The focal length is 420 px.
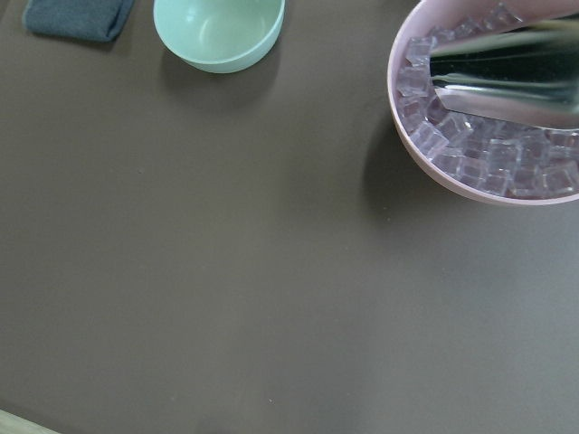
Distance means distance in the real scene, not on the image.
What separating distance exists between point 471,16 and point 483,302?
10.00 inches

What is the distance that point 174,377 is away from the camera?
40.0 centimetres

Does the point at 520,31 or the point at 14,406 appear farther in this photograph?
the point at 14,406

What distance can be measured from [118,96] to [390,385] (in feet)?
1.36

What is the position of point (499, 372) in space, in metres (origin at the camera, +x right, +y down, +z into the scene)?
(0.181, 0.136, 0.362)

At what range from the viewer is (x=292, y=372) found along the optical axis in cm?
38.6

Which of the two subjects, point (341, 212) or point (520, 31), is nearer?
point (520, 31)

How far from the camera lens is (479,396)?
1.181ft

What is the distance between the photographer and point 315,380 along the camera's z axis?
0.38 metres

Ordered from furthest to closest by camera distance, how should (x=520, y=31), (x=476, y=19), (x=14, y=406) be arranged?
1. (x=14, y=406)
2. (x=476, y=19)
3. (x=520, y=31)

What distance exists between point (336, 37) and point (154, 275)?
314 mm

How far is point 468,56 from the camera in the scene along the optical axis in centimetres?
33.6

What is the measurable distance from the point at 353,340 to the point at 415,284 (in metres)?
0.08

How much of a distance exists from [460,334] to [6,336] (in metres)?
0.45

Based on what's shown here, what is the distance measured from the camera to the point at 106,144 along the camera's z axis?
46.1 centimetres

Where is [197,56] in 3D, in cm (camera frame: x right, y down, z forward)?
(-10.1, -17.3, 45.5)

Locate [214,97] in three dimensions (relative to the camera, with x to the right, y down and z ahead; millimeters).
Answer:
(-82, -129, 454)

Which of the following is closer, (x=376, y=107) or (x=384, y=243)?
(x=384, y=243)

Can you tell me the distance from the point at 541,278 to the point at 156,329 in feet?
1.19

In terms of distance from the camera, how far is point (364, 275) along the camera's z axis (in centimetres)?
39.4

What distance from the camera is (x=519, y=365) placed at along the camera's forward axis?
361 mm

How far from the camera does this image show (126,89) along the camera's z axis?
1.548 ft

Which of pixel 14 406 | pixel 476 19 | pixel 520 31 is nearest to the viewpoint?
pixel 520 31
